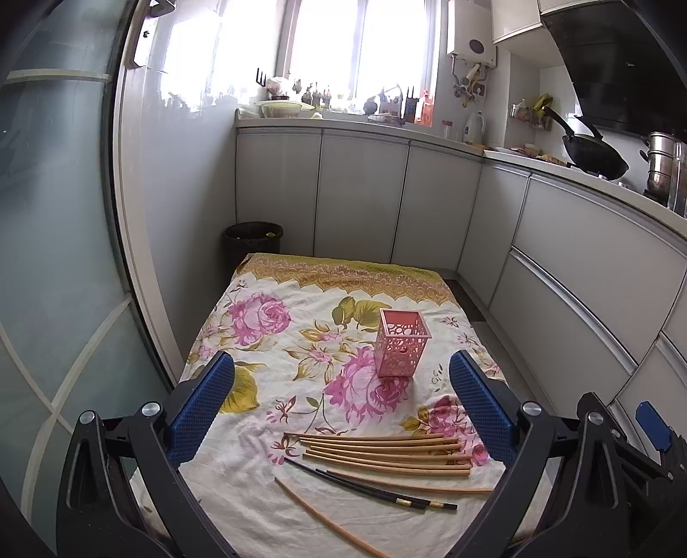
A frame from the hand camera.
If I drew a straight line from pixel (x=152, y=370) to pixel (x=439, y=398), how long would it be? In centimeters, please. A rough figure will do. 56cm
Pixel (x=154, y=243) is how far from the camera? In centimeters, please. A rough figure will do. 55cm
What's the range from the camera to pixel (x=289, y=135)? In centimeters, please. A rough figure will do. 104cm
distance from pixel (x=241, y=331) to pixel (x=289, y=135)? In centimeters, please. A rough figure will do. 92cm
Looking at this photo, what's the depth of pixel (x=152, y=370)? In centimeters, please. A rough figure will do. 42cm
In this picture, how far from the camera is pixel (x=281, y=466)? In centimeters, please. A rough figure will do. 28cm
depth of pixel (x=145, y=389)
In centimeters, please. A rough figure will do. 39cm
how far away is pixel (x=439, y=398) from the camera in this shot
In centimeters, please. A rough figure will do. 40cm
